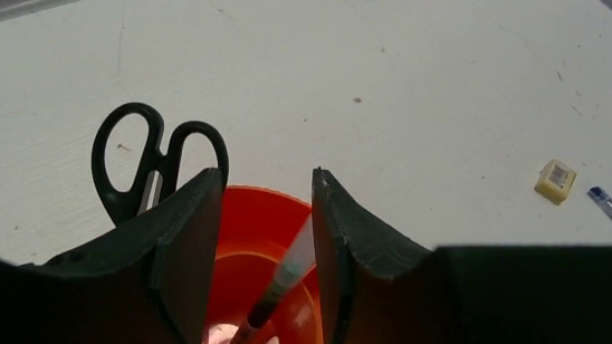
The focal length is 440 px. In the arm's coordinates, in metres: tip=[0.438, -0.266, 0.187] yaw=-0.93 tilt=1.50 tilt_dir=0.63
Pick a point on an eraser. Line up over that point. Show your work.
Eraser: pixel (555, 179)
Going straight down, the gripper lands at: (244, 253)
Error right in the image ≈ 0.266 m
Error up in the image ≈ 0.109 m
Image right, in the arm's axes = (cos(yaw), sin(yaw)) = (cos(-0.93), sin(-0.93)) = (0.598, -0.802)
Image up, in the arm's axes = (-sin(yaw), cos(yaw)) = (0.802, 0.598)
Move = error right × image right + error up × image up = 0.266 × (0.598, -0.802) + 0.109 × (0.802, 0.598) = (0.246, -0.148) m
Target = tip + move = (0.438, -0.266) + (0.246, -0.148) = (0.684, -0.414) m
Distance to move = √(0.246² + (-0.148)²) = 0.287 m
Already lined up (within 0.02 m)? 0.287 ≥ 0.02, so no
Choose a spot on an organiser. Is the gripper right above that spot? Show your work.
Organiser: pixel (250, 226)
Going straight down, the gripper lands at: (244, 253)
Error right in the image ≈ 0.004 m
Error up in the image ≈ 0.024 m
Image right, in the arm's axes = (cos(yaw), sin(yaw)) = (cos(-0.93), sin(-0.93)) = (0.598, -0.802)
Image up, in the arm's axes = (-sin(yaw), cos(yaw)) = (0.802, 0.598)
Move = error right × image right + error up × image up = 0.004 × (0.598, -0.802) + 0.024 × (0.802, 0.598) = (0.022, 0.011) m
Target = tip + move = (0.438, -0.266) + (0.022, 0.011) = (0.460, -0.255) m
Distance to move = √(0.022² + 0.011²) = 0.025 m
Lined up (within 0.02 m)? 0.025 ≥ 0.02, so no
